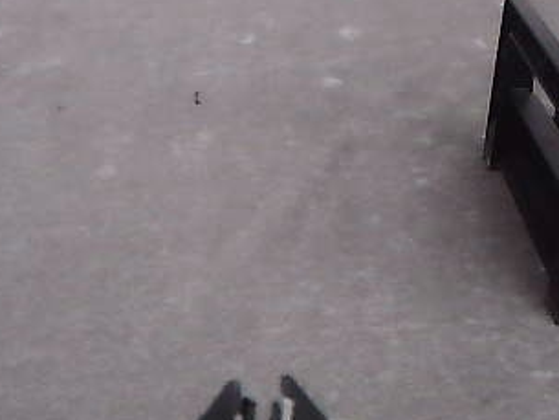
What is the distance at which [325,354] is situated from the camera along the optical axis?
0.290 metres

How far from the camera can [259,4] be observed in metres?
0.582

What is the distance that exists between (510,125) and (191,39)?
9.47 inches

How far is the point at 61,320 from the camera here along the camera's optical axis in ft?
1.020

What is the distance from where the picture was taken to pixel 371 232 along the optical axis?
1.151 feet

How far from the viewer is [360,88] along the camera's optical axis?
464mm

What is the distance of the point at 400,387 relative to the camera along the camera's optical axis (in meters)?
0.277

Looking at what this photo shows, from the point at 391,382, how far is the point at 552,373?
0.054 metres

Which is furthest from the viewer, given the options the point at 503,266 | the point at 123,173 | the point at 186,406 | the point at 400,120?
the point at 400,120

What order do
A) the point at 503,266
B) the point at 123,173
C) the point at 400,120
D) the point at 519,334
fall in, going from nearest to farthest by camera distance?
the point at 519,334 → the point at 503,266 → the point at 123,173 → the point at 400,120

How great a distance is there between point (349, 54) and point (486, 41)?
0.085 metres

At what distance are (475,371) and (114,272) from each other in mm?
145

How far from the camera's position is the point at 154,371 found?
0.940ft

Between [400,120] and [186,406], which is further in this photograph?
[400,120]

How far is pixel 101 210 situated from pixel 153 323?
8.3 cm

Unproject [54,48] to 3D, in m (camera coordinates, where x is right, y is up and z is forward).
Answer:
(-0.144, 0.103, 0.530)

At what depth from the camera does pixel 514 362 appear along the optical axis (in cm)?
28.5

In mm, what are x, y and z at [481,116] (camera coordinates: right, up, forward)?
(104, 48, 432)

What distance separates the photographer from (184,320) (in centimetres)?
30.8

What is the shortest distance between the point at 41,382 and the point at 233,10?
0.354m

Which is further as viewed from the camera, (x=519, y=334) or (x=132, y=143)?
(x=132, y=143)

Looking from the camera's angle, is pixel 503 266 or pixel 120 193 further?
pixel 120 193

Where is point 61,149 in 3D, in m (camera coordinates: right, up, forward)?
(-0.110, 0.031, 0.419)
